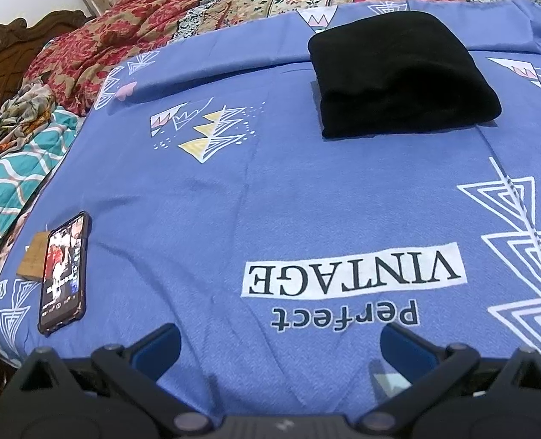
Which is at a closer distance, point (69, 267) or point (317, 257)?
point (317, 257)

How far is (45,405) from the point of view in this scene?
0.168ft

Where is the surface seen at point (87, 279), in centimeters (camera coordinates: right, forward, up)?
(-20.2, 30.5, -6.0)

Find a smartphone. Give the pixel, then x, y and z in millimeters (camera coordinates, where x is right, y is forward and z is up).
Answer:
[63,273], at (-242, 311, -56)

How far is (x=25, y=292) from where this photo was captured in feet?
1.105

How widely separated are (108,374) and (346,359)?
146 mm

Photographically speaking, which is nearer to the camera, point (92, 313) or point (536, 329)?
point (536, 329)

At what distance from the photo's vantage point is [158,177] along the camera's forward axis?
1.237 feet

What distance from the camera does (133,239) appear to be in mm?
315

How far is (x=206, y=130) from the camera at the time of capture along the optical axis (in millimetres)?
418

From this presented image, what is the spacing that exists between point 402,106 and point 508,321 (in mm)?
219

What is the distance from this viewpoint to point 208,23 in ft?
2.037

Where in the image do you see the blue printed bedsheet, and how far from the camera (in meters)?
(298, 198), 0.280 meters

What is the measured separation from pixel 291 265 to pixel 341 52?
0.250 metres

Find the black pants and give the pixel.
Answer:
(401, 74)

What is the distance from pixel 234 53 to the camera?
0.543 meters

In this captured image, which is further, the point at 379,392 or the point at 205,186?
the point at 205,186

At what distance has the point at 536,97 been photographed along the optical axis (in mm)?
284

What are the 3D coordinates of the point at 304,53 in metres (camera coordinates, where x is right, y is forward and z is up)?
(0.055, 0.496, 0.290)

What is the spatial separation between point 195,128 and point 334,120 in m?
0.216
